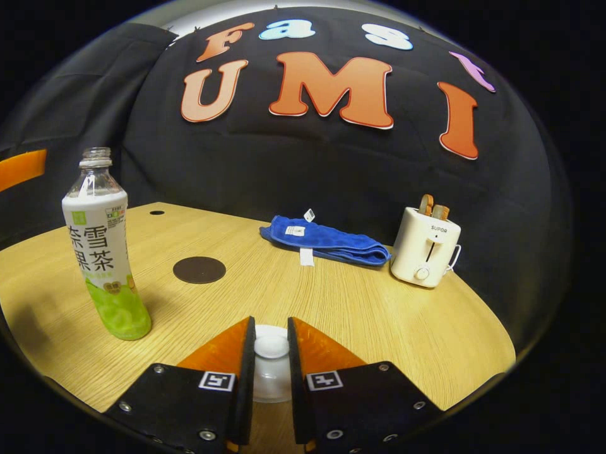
### What's the range from the camera to the dark round coaster at pixel (x=199, y=270)?
30.9 centimetres

### Depth reading at the white toaster at pixel (x=424, y=249)?
35.8 centimetres

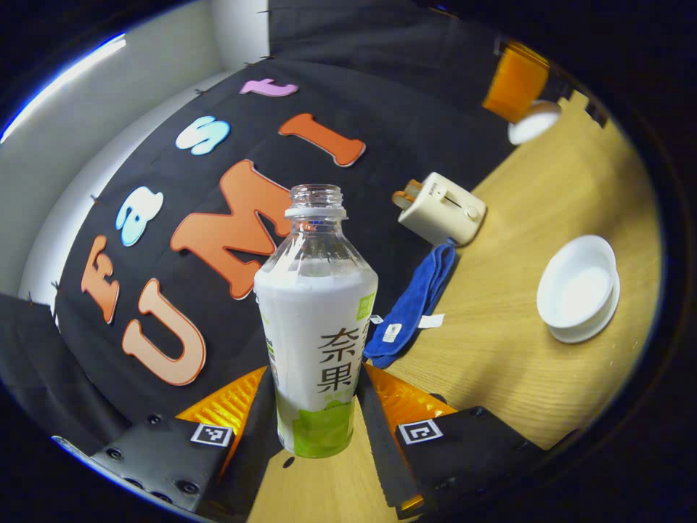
### What's the range from the camera to the point at (x=406, y=155)?
60.8 centimetres

### Depth reading at the point at (x=149, y=248)?
52.0 centimetres

